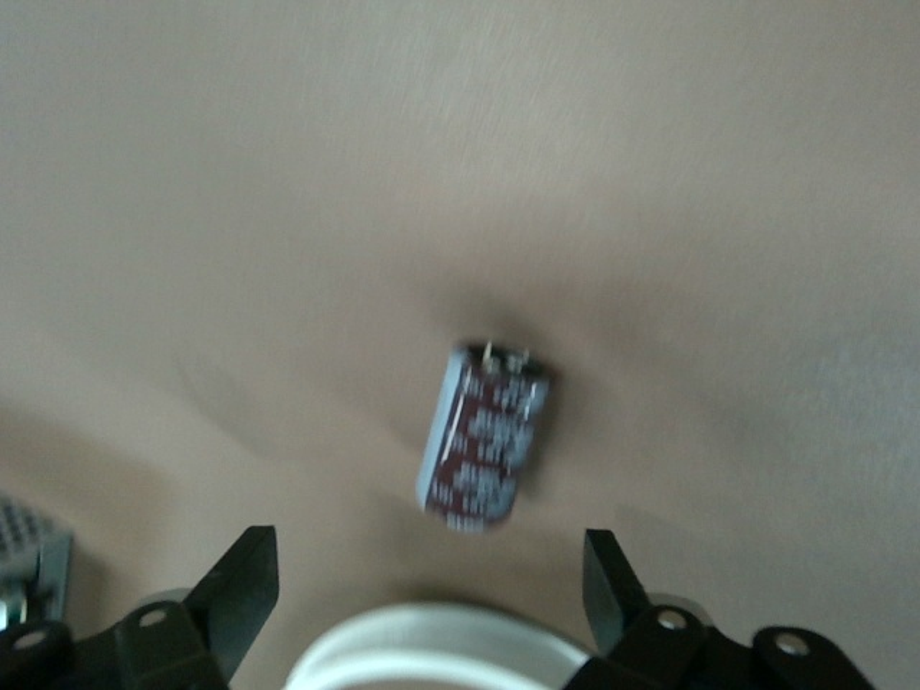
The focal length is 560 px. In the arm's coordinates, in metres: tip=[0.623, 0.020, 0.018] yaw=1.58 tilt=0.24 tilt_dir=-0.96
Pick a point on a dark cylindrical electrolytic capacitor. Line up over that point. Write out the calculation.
Dark cylindrical electrolytic capacitor: pixel (496, 387)
Spot straight below the gripper: (448, 519)
Error right in the picture ≈ 0.021 m
Error up in the picture ≈ 0.055 m
Picture right, in the arm's axes = (cos(yaw), sin(yaw)) = (cos(1.58), sin(1.58)) = (-0.009, 1.000)
Picture up, in the arm's axes = (-sin(yaw), cos(yaw)) = (-1.000, -0.009)
Move = error right × picture right + error up × picture up = 0.021 × (-0.009, 1.000) + 0.055 × (-1.000, -0.009) = (-0.055, 0.021) m
Target = tip + move = (0.623, 0.020) + (-0.055, 0.021) = (0.568, 0.041) m
Length of the move = √((-0.055)² + 0.021²) = 0.059 m
Already lined up (within 0.02 m)? 0.059 ≥ 0.02, so no
